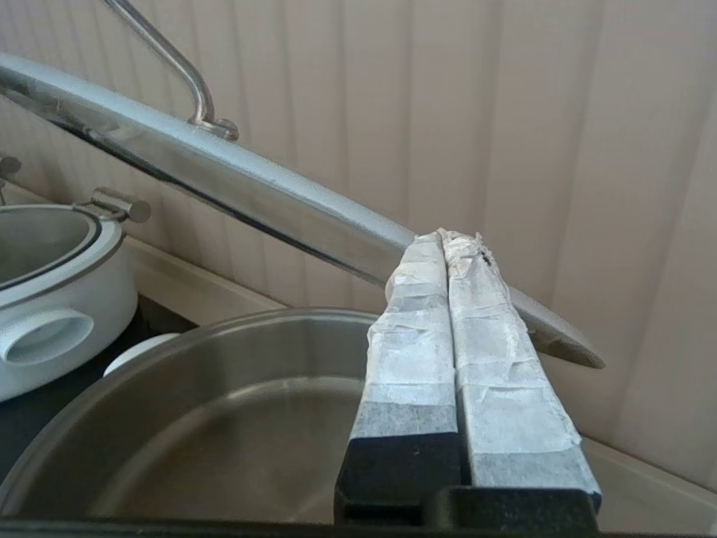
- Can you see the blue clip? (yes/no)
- no
- the point at [220, 310] further from lens than the pot at [150, 359]
(yes/no)
It may not be in the frame, in which case answer can't see it.
- yes
- How far is the point at [228, 499] from me, looking through this camera? [centimeters]
- 37.3 centimeters
